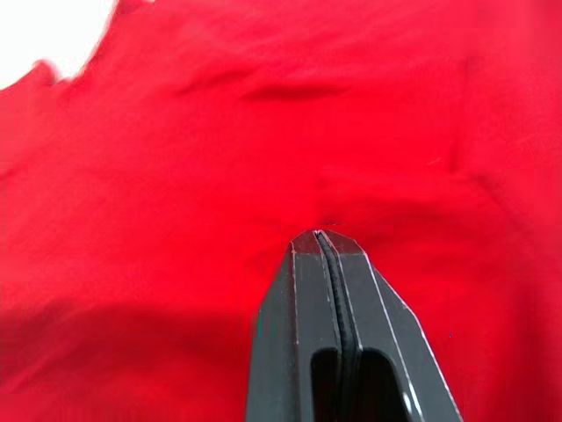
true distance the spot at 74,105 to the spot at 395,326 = 9 inches
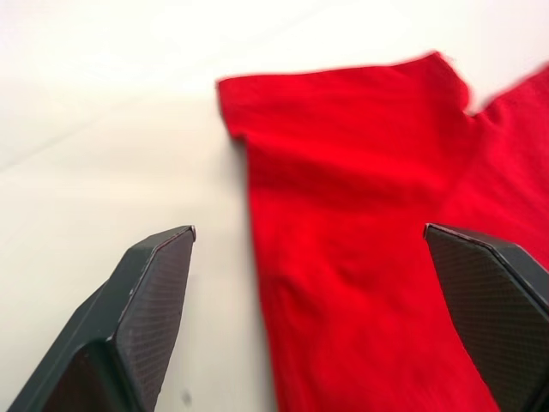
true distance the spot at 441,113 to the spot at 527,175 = 2 inches
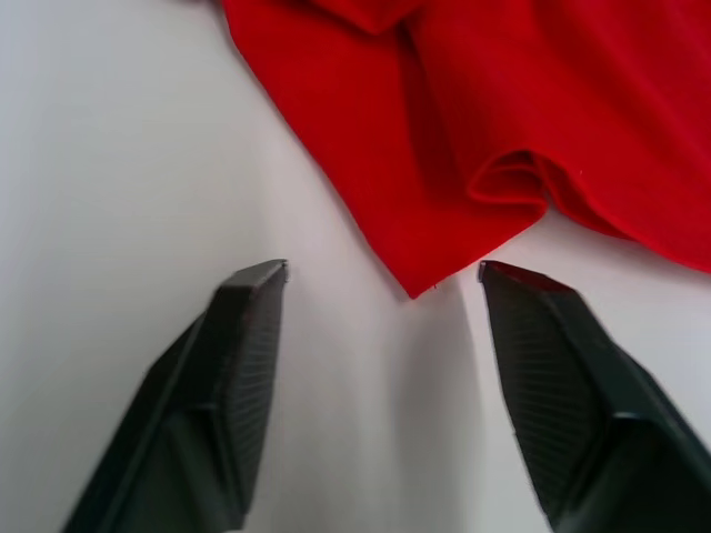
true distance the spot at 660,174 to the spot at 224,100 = 5 inches
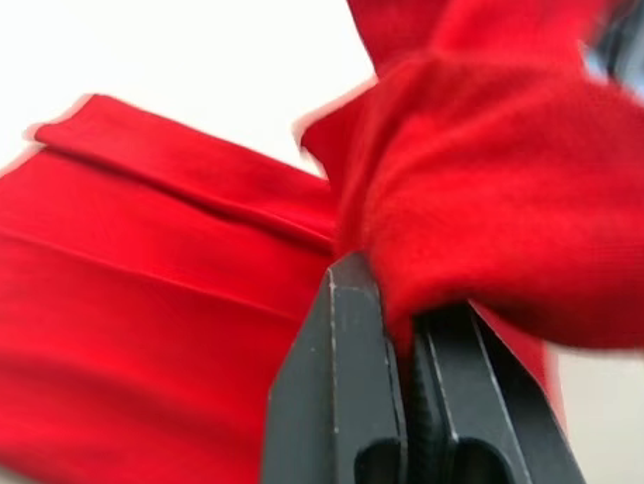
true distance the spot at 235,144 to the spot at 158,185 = 2 inches
